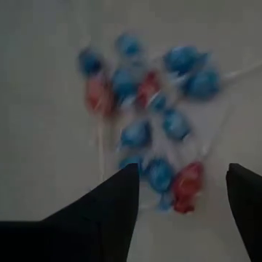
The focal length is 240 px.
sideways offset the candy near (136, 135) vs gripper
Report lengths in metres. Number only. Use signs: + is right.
-0.032

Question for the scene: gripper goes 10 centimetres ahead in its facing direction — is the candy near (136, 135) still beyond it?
no

